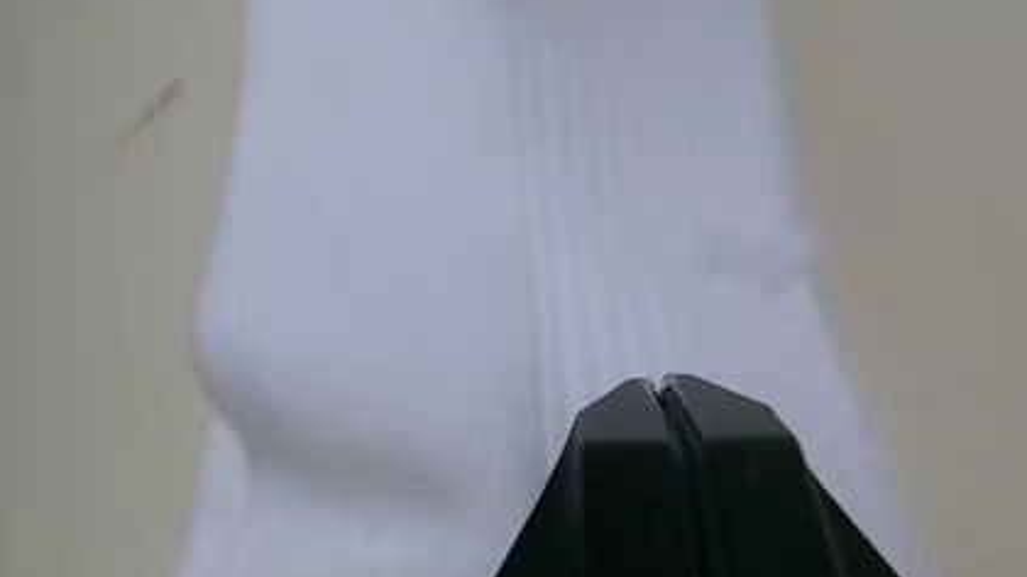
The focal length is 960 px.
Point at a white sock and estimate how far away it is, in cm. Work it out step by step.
Position in the image: (512, 191)
Opposite edges: (202, 305), (846, 373)
Size in the image = √((846 - 202)² + (373 - 305)²) = 648 px
Actual size ≈ 8.0 cm
Distance from the camera = focal length × actual size / size in the image = 960 × 8.0 / 648 = 11.9 cm
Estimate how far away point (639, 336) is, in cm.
11.4
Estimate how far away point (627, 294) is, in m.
0.118
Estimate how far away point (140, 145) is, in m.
0.140
